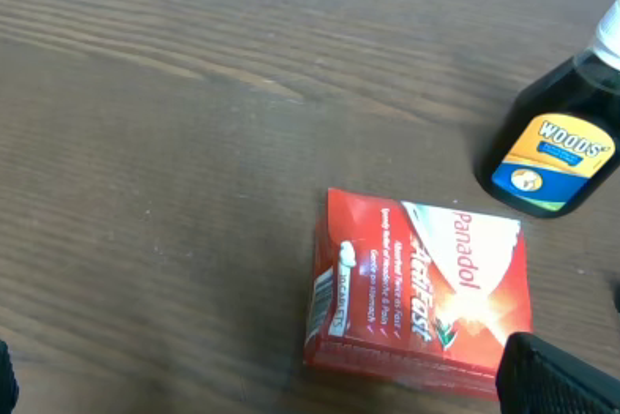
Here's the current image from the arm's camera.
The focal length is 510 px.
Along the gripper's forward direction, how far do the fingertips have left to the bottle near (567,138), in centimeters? 13.6 cm
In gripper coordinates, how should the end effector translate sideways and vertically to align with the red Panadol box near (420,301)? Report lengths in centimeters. 6.8 cm right; 5.4 cm down
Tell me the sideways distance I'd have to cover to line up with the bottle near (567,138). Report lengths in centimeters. 14.2 cm right
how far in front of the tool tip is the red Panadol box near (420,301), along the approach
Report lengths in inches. 3.3 in
